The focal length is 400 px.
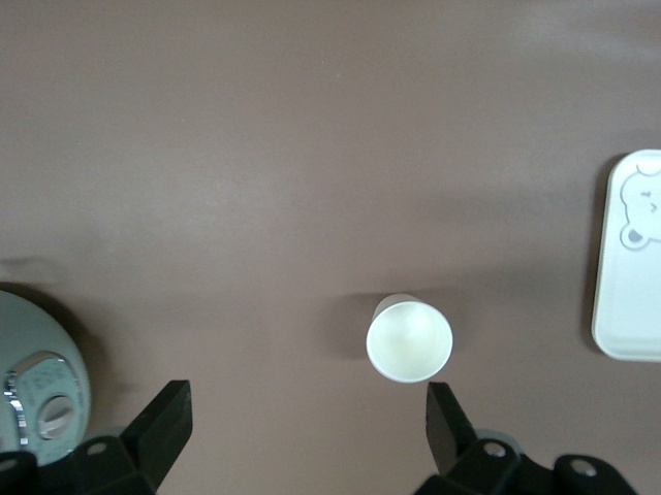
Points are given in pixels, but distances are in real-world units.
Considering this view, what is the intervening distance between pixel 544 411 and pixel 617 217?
23.0cm

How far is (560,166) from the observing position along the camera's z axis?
1.384 ft

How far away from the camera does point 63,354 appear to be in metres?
0.428

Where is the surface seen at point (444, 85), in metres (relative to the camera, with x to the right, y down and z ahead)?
(0.117, -0.176, 0.419)

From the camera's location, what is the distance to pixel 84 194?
1.484 feet

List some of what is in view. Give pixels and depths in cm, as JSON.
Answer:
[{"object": "cup", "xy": [409, 339], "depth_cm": 43.9}]

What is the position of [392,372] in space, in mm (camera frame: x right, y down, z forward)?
(56, 114, 378)

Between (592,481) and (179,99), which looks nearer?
(592,481)

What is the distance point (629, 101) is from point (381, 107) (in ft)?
0.840

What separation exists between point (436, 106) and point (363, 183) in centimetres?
11.1

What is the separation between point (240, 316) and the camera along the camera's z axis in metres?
0.459

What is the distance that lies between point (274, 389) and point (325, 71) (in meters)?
0.360

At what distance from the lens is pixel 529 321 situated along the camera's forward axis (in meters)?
0.442

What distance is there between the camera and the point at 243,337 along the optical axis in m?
0.462

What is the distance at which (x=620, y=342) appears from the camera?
0.434m

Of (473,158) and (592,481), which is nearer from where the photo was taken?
(592,481)

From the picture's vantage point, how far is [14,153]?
1.480 ft
